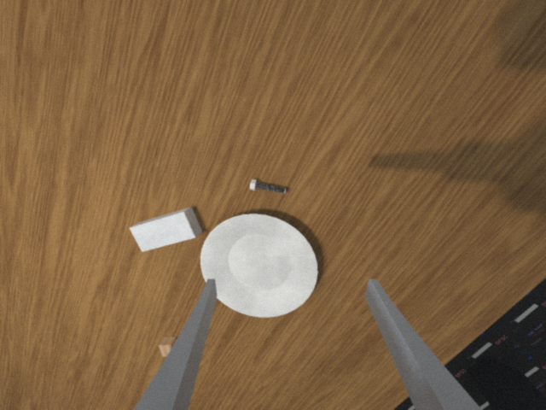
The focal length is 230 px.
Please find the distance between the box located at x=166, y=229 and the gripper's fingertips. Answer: 26.8 cm
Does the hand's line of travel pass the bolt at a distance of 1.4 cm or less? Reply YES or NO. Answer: NO
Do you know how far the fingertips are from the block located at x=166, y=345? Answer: 41.1 cm
